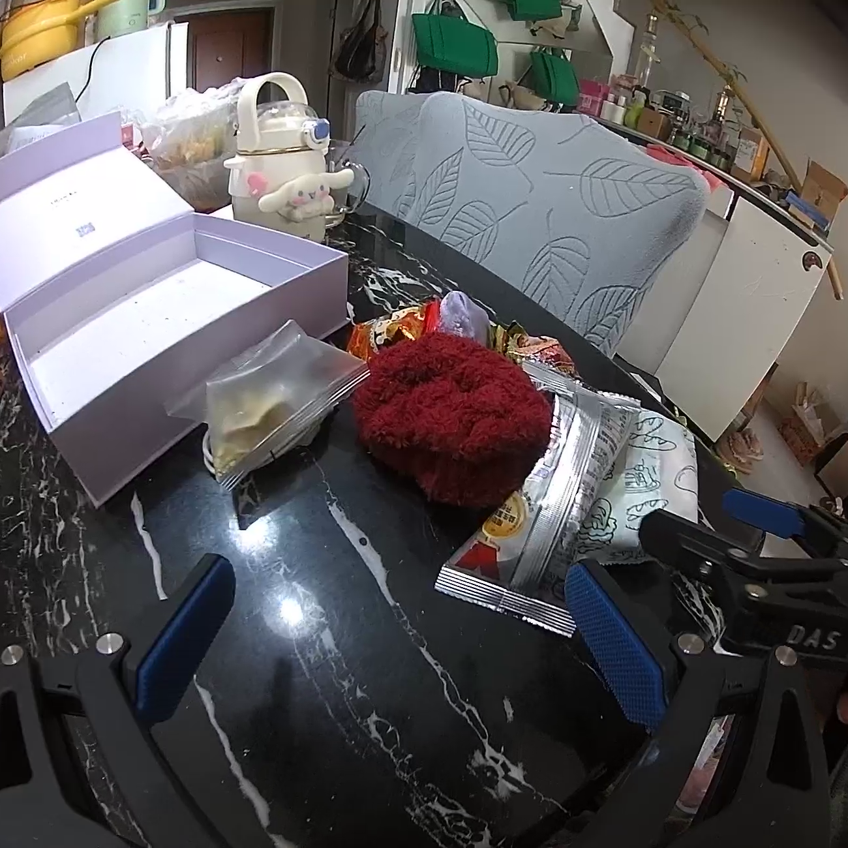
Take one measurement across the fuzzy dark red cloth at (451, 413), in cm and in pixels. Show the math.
Physical span ~ 7.3 cm
Opposite edges: (408, 479), (494, 350)
Span in pixels = sqrt((494 - 408)**2 + (479 - 350)**2) = 155 px
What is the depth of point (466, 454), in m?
0.154
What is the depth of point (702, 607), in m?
0.166
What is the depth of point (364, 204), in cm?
52.6
